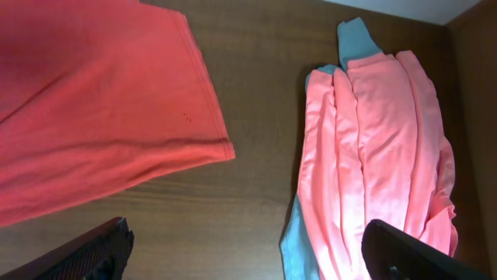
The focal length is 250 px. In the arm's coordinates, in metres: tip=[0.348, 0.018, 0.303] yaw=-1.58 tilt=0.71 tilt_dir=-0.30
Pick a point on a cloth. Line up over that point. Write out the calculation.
Cloth: pixel (112, 123)
Where the gripper would land: (198, 209)
Offset right in the image: about -0.138 m
Offset up in the image: about 0.128 m
Image right, in the arm's axes = (cos(yaw), sin(yaw)) = (cos(-1.58), sin(-1.58)) = (-0.009, -1.000)
Image up, in the arm's axes = (-sin(yaw), cos(yaw)) = (1.000, -0.009)
Move = offset right * image right + offset up * image up = -0.138 * (-0.009, -1.000) + 0.128 * (1.000, -0.009) = (0.129, 0.137) m
Target = tip + move = (0.348, 0.018) + (0.129, 0.137) = (0.477, 0.155) m
Length of the move = sqrt(0.129^2 + 0.137^2) = 0.188 m
Already lined up (within 0.02 m)? 0.188 >= 0.02, so no
